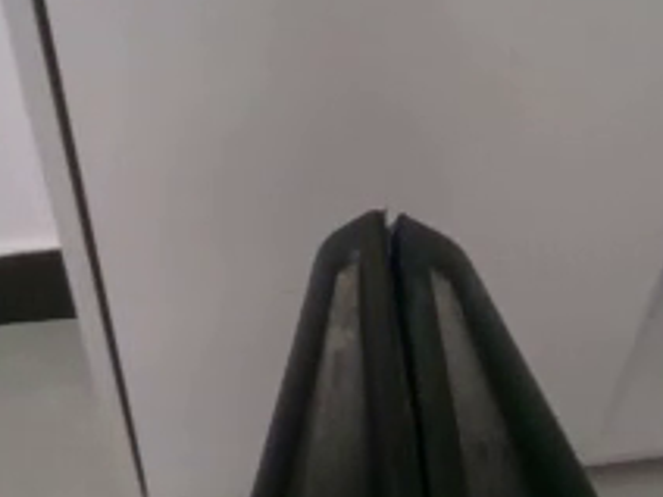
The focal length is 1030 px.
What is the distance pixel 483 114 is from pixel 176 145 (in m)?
0.084

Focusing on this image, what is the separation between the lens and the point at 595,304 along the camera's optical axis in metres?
0.353

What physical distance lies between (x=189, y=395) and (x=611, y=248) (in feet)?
0.493

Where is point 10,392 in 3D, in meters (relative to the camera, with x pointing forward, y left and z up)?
(0.573, 0.183, -0.082)

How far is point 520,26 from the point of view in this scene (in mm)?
266

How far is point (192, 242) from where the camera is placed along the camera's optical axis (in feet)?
0.985

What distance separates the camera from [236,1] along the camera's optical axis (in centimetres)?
24.6

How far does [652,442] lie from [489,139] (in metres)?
0.215

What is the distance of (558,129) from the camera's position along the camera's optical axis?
0.293 metres

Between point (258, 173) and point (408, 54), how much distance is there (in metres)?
0.053

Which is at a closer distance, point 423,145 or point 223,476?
point 423,145

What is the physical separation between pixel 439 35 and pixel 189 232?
0.299 feet

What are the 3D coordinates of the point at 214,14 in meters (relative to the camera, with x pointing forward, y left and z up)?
(0.247, 0.029, 0.056)

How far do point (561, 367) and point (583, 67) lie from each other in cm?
13.6

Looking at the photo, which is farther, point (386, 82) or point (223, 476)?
point (223, 476)

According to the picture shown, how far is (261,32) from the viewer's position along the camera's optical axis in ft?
0.833

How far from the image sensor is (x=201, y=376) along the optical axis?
346mm

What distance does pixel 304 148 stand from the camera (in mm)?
282

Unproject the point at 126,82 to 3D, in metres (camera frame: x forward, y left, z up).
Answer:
(0.256, 0.052, 0.041)

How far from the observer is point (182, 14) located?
9.67 inches
